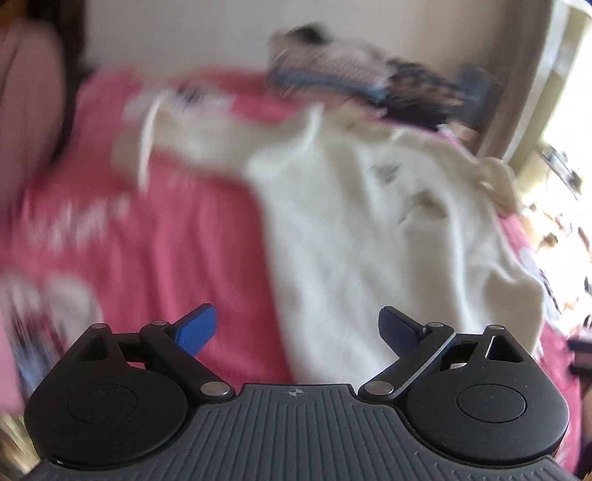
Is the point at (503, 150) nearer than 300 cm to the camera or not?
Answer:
Yes.
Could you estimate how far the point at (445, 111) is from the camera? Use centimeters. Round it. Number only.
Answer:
64
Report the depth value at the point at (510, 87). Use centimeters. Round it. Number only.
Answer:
110
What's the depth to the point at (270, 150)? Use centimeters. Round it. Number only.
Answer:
39
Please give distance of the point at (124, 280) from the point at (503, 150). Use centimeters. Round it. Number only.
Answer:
190
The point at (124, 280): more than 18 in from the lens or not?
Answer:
No.
